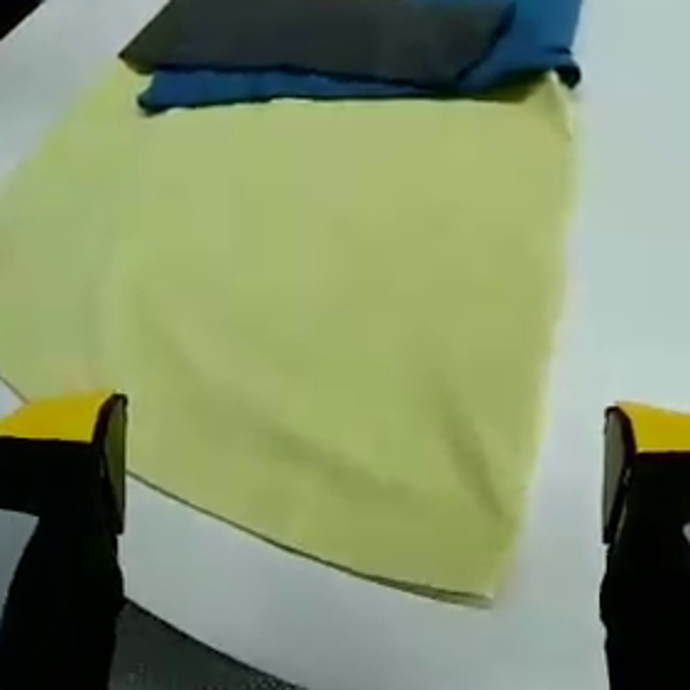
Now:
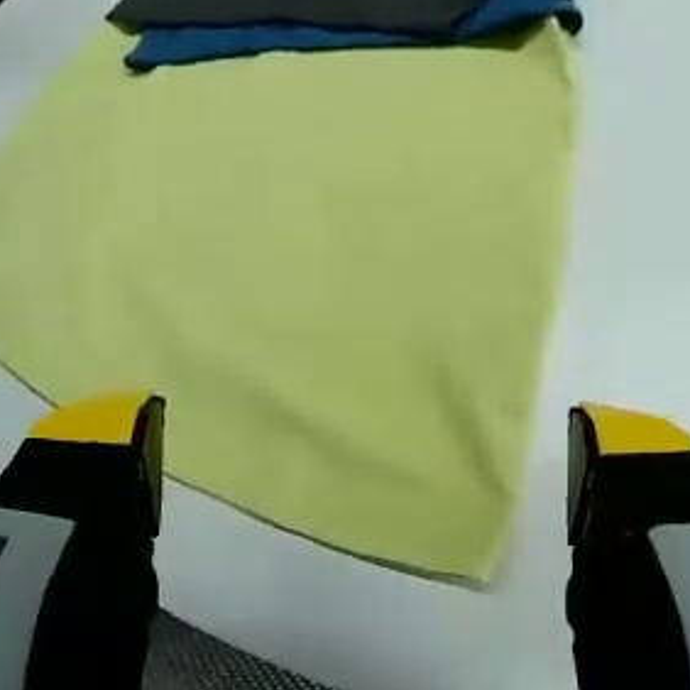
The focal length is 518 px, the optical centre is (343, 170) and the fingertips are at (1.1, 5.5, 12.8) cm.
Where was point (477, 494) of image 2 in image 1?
[481, 519]
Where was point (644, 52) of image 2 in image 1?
[639, 103]
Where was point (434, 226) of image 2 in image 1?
[439, 270]
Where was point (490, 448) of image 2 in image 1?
[493, 477]
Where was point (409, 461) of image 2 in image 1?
[415, 487]
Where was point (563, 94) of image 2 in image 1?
[563, 147]
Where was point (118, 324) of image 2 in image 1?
[128, 352]
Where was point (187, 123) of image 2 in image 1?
[197, 163]
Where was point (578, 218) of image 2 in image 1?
[576, 264]
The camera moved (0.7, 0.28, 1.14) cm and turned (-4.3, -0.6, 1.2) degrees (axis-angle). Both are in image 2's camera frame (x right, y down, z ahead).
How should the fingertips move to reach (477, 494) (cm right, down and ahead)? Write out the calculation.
In image 1: (481, 519)
Lens distortion: too large to triangulate
Depth by eye ~ 12.7 cm
Right of the camera ~ 3.9 cm
Down from the camera ~ 9.5 cm
Offset = (right, down, depth) - fingertips = (3.9, 9.5, 12.7) - (1.1, 5.5, 12.8) = (2.8, 4.0, -0.1) cm
Between the fingers? no
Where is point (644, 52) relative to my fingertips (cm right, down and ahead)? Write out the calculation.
In image 1: (639, 103)
Lens distortion: too large to triangulate
Depth by eye ~ 22.1 cm
Right of the camera ~ 14.9 cm
Down from the camera ~ -5.9 cm
Offset = (right, down, depth) - fingertips = (14.9, -5.9, 22.1) - (1.1, 5.5, 12.8) = (13.8, -11.4, 9.3) cm
Between the fingers? no
